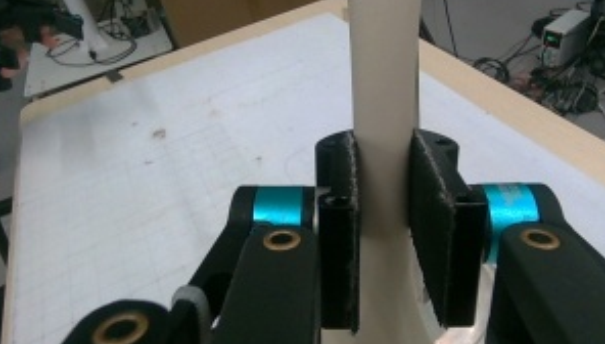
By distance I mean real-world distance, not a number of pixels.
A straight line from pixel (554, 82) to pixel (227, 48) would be 129.1 cm long.
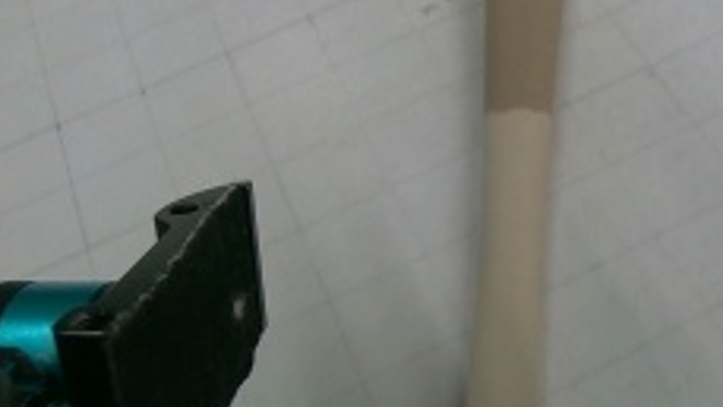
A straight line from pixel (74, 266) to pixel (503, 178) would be 10.3 cm long.
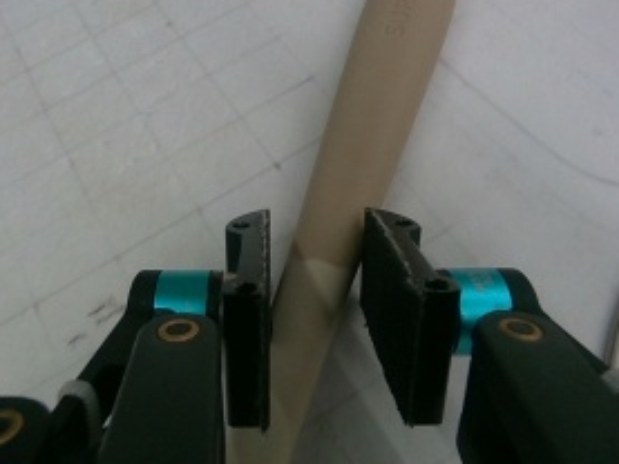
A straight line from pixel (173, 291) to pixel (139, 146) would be 6.9 cm long.
